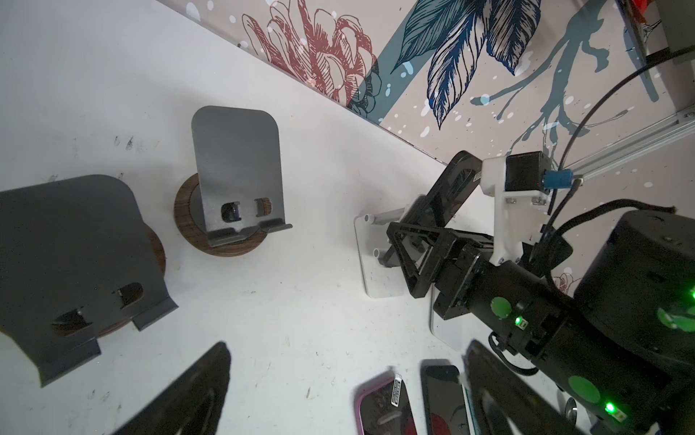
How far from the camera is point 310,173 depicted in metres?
0.351

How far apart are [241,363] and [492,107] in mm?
634

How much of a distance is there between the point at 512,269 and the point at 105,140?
1.225 ft

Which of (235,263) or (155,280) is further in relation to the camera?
(235,263)

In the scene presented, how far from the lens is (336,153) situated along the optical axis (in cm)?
40.1

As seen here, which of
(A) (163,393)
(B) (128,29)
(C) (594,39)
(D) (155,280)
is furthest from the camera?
(C) (594,39)

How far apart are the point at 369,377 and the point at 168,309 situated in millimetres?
216

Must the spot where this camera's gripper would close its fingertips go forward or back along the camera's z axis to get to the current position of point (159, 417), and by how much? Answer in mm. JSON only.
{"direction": "back", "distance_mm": 34}

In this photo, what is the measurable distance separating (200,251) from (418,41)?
453mm

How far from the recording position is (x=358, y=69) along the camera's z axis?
1.492 feet

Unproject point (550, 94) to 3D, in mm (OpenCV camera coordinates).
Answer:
(438, -236, 520)

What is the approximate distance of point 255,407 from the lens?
20.9 centimetres

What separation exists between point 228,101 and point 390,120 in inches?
13.68

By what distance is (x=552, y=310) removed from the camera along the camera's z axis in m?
0.173

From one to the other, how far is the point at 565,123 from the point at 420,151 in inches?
13.34

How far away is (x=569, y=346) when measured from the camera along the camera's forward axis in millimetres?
162

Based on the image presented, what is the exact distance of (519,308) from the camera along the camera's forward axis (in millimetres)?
185

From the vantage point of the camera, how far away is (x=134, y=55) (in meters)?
0.273

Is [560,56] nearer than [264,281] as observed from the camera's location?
No

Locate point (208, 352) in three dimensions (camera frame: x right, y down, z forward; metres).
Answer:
(-0.048, 0.046, 0.085)

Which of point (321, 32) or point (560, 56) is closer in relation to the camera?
point (321, 32)

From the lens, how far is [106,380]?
168 mm

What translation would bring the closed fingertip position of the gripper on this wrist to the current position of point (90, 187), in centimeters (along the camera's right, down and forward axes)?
(-14.0, -6.3, 3.8)

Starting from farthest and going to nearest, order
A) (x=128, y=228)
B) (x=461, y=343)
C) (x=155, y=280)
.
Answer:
(x=461, y=343) > (x=155, y=280) > (x=128, y=228)

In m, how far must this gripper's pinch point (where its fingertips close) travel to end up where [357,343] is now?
0.214

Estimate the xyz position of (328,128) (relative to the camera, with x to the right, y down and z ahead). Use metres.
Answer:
(-0.030, -0.134, 0.416)

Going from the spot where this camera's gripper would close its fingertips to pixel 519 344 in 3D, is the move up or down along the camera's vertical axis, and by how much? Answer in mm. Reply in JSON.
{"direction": "down", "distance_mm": 43}
